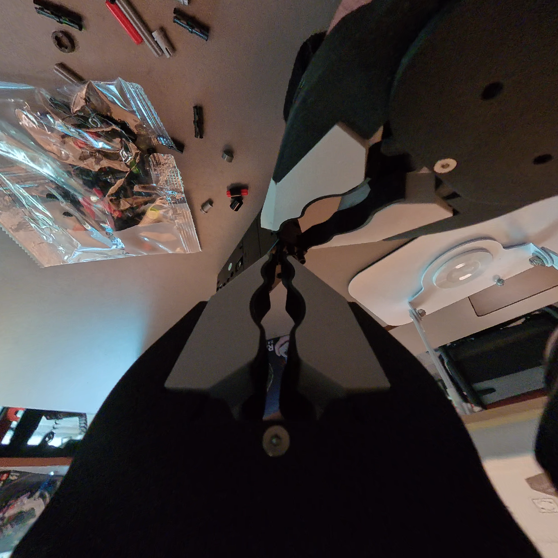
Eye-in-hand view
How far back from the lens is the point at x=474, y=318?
The distance between the camera and the point at x=474, y=318 comes out to 38.9 centimetres.
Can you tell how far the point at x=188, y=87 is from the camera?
The point at x=188, y=87 lies at roughly 13.2 centimetres from the camera.
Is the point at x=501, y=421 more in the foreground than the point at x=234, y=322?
No.
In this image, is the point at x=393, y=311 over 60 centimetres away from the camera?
No.
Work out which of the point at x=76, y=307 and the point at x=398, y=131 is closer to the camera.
Out of the point at x=76, y=307 and the point at x=398, y=131, closest to the camera is the point at x=398, y=131.
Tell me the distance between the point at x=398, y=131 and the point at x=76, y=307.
The point at x=76, y=307 lies at a distance from the point at x=398, y=131 of about 32.0 centimetres.
